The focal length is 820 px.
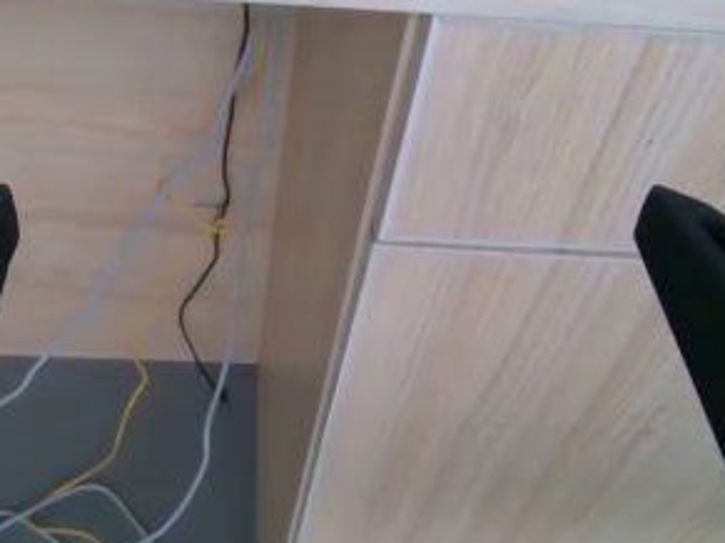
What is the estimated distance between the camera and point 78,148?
928 mm

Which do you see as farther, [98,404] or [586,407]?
[98,404]

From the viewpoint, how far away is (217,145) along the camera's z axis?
93.8 centimetres

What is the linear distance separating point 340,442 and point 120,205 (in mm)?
562

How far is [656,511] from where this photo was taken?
0.689 meters

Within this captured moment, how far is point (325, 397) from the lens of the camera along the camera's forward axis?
0.532m

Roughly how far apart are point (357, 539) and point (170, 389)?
1.981ft

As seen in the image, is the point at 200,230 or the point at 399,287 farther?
the point at 200,230

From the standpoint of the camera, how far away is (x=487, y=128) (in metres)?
0.392

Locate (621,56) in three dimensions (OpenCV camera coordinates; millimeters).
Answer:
(109, -93, 365)

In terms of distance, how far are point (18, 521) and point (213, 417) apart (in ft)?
0.983

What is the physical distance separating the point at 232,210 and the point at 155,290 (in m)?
0.194

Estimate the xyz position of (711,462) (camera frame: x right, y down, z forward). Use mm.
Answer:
(251, 140, 637)

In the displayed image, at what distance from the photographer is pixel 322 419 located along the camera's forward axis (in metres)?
0.547

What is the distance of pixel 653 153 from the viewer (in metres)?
0.417

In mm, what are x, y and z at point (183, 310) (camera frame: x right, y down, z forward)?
(-265, 58, 1163)

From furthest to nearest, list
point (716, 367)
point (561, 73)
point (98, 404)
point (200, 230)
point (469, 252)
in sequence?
point (98, 404), point (200, 230), point (469, 252), point (561, 73), point (716, 367)

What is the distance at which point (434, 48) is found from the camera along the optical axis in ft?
1.149

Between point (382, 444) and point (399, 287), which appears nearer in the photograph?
point (399, 287)

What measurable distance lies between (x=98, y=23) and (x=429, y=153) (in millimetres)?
545

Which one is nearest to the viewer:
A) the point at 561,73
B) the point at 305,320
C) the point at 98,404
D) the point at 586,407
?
the point at 561,73

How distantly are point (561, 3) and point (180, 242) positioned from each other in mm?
793

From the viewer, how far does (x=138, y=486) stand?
1.118m
